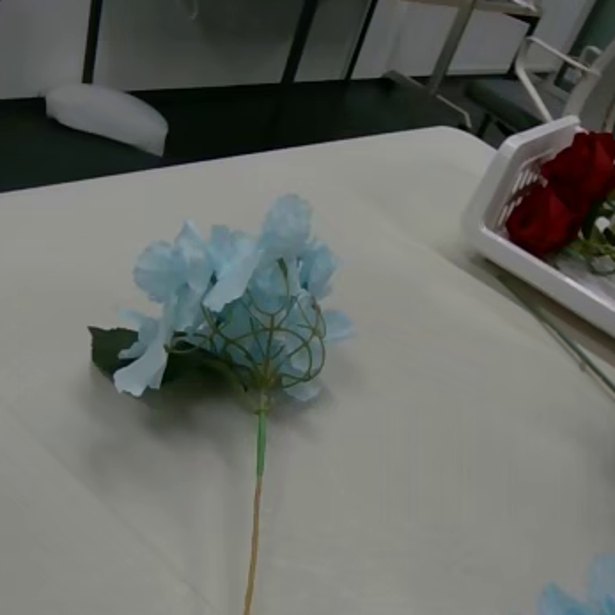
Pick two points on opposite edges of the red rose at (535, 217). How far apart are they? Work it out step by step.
Actual span ≈ 7.1 cm
Opposite edges: (516, 203), (568, 242)
Span in pixels = √((568 − 516)² + (242 − 203)²) = 65 px
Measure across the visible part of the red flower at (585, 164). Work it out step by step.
Actual span ≈ 6.4 cm
Opposite edges: (570, 148), (609, 191)
Span in pixels = √((609 − 570)² + (191 − 148)²) = 58 px
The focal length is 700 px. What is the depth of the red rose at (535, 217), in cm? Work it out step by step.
Depth = focal length × actual span / span in pixels = 700 × 7.1 / 65 = 76.5 cm
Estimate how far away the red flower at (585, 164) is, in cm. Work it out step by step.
Depth = focal length × actual span / span in pixels = 700 × 6.4 / 58 = 77.2 cm
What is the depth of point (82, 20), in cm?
214.0
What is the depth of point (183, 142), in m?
2.407
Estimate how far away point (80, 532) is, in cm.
33.6
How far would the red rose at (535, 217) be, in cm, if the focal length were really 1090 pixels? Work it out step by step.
Depth = focal length × actual span / span in pixels = 1090 × 7.1 / 65 = 119.1 cm
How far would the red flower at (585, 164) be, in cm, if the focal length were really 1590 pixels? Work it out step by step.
Depth = focal length × actual span / span in pixels = 1590 × 6.4 / 58 = 175.4 cm
